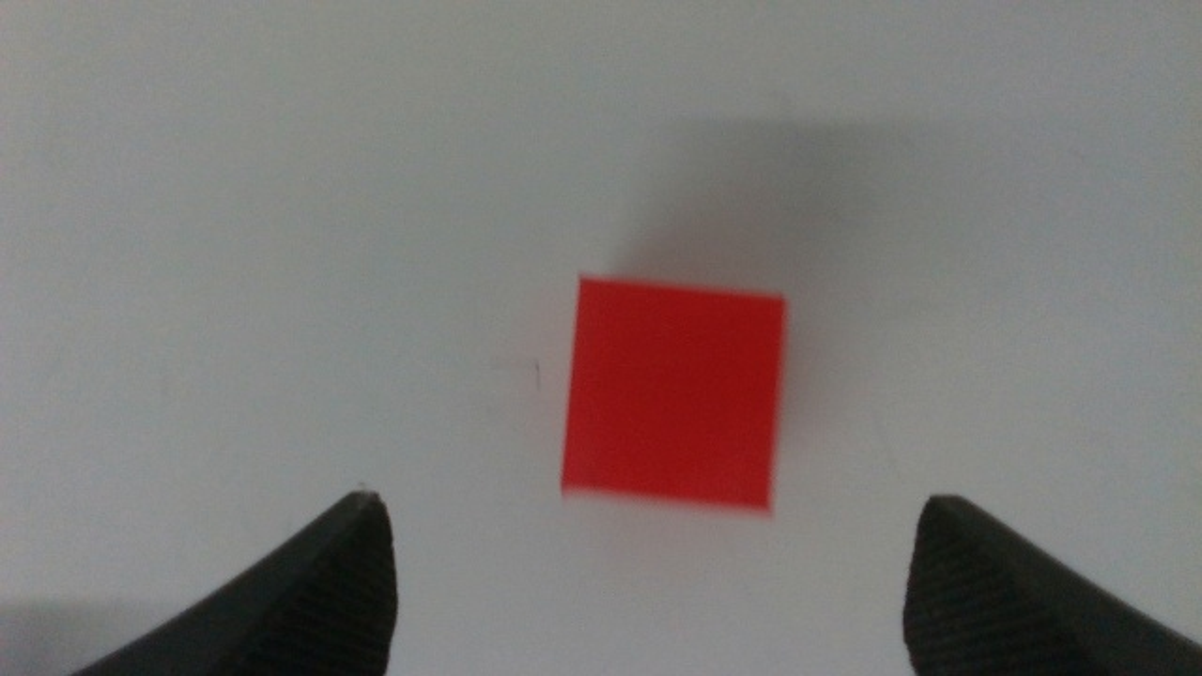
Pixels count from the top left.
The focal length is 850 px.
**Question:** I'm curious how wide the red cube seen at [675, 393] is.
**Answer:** The physical width of the red cube seen at [675, 393] comes out to 4.8 cm.

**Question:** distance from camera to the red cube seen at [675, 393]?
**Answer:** From the look of it, the red cube seen at [675, 393] is 20.0 cm from the camera.

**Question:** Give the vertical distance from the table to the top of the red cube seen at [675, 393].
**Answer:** The top of the red cube seen at [675, 393] is 4.6 cm above the table.

